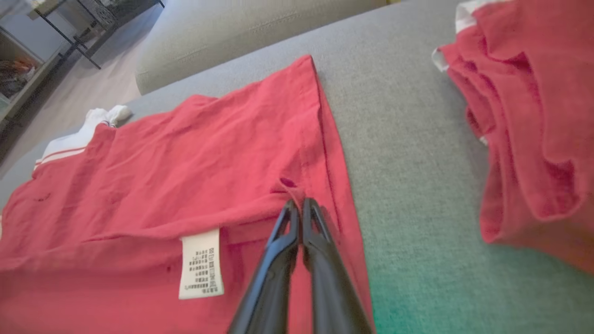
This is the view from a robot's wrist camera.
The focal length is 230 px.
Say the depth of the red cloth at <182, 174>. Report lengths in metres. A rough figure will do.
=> 0.18 m
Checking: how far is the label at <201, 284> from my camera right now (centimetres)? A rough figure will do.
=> 11 cm
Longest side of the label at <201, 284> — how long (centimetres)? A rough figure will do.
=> 3 cm
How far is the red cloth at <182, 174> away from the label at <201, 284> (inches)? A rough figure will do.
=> 4 in
